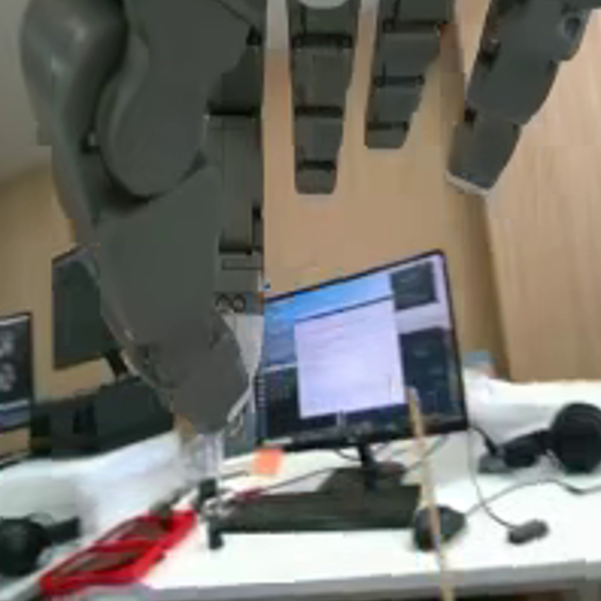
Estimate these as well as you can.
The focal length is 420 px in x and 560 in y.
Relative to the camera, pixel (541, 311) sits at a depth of 229.4 centimetres.
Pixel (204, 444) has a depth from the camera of 123.2 centimetres.
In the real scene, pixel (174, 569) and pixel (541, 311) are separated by 219.9 centimetres, point to point.
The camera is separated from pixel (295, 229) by 299.5 centimetres.
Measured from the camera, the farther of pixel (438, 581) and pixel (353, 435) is pixel (353, 435).
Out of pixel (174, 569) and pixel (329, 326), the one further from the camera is pixel (329, 326).
